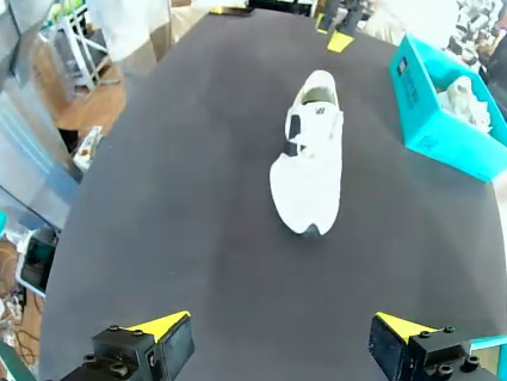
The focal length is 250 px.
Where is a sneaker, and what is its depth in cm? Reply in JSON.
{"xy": [310, 152], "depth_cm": 35.8}
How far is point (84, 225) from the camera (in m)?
0.345
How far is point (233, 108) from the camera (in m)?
0.472
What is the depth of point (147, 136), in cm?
42.3
